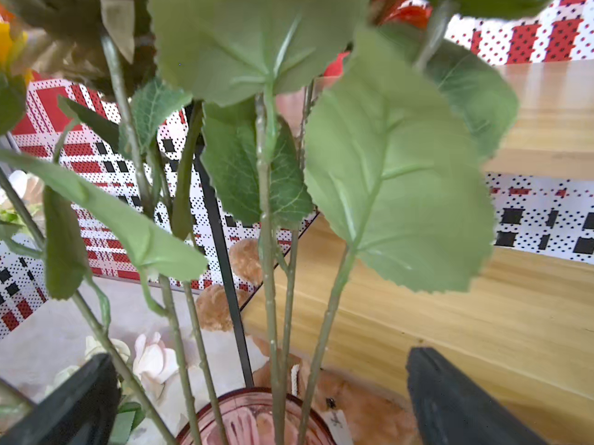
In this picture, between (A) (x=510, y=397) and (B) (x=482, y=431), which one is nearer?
(B) (x=482, y=431)

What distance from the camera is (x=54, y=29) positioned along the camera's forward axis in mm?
97

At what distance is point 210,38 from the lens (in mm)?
82

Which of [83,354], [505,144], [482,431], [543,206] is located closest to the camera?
[482,431]

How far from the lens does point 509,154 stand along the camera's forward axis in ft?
0.435

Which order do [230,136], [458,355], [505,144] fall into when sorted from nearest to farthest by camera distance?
[230,136]
[505,144]
[458,355]

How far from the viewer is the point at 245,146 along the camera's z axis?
115mm

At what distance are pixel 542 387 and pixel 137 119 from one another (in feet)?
0.953

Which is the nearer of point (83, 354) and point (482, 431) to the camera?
point (482, 431)

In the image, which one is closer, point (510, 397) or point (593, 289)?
point (510, 397)

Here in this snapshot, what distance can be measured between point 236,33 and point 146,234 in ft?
0.237

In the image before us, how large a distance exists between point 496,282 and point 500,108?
22.4cm

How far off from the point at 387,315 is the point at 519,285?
0.124 metres

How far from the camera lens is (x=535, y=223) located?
1.381 feet

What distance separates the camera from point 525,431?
0.246 ft

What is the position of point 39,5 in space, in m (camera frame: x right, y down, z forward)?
(-0.084, -0.066, 0.087)

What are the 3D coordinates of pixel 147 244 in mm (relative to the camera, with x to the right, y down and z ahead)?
(-57, 8, 112)

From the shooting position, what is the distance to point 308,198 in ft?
0.461

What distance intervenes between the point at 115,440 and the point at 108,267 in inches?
15.54

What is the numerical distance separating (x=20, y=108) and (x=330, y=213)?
0.565ft

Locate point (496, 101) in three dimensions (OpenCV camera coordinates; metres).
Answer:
(0.083, -0.049, 0.138)

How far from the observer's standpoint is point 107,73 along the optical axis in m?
0.116

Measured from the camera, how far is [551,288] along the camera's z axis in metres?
0.305
